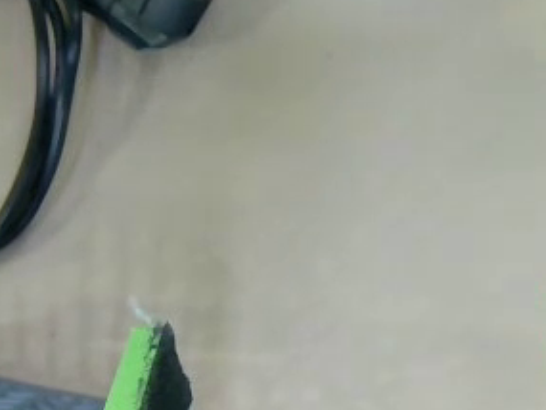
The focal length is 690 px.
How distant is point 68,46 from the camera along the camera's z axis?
0.991 ft

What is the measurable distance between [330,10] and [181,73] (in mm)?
73

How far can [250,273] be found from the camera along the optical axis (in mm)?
304

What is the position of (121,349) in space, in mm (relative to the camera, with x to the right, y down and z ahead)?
(-70, 66, 310)

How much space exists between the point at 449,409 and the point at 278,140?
0.463 feet

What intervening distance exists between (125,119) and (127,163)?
0.020 metres

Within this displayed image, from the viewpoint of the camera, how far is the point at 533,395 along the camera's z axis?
0.289m

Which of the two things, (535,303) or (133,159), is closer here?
(535,303)

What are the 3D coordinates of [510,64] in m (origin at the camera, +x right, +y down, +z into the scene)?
(0.106, -0.063, 0.294)

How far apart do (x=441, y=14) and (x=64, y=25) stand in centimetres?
17.3

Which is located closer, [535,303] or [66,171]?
[535,303]

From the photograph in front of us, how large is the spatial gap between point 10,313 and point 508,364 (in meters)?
0.231

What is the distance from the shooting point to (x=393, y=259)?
0.977 feet

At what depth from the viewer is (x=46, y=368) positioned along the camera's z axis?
0.314 metres

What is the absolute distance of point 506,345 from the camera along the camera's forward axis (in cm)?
29.1

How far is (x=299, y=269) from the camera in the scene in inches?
11.89

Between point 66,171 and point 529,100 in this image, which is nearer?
point 529,100

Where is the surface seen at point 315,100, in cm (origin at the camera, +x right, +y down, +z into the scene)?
(1.8, -4.6, 30.3)

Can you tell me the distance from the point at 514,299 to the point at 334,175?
0.318 feet

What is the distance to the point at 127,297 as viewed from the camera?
0.310 metres

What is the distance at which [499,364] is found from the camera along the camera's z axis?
29.2 cm
